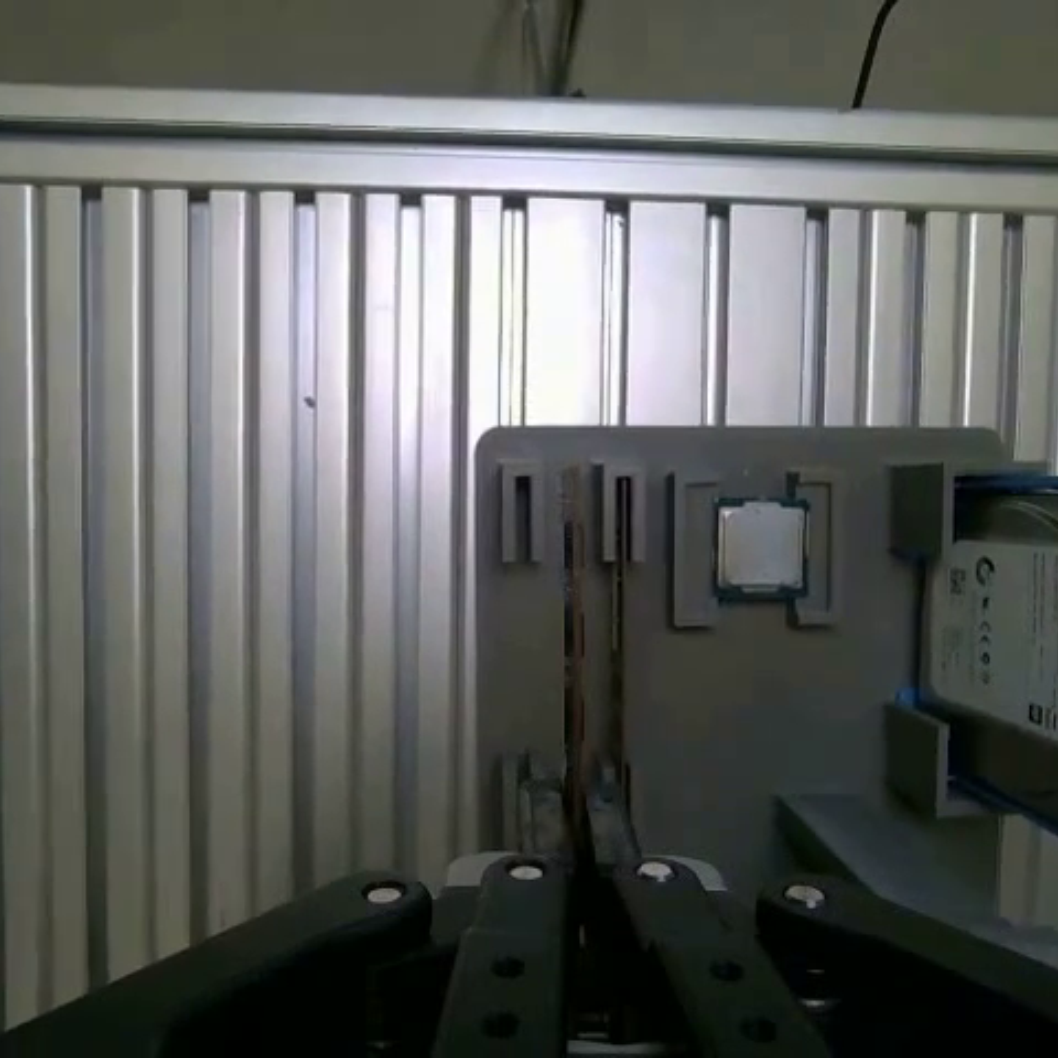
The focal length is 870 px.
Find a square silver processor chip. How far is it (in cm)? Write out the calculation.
Pixel: (759, 530)
Edge pixels: (762, 501), (762, 596)
Size in pixels = 596 - 501 = 95 px
Real size: about 3.5 cm
Depth = focal length * real size / size in pixels = 870 * 3.5 / 95 = 32.1 cm
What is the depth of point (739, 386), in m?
0.335
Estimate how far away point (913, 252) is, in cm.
34.0
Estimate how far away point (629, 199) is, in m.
0.334
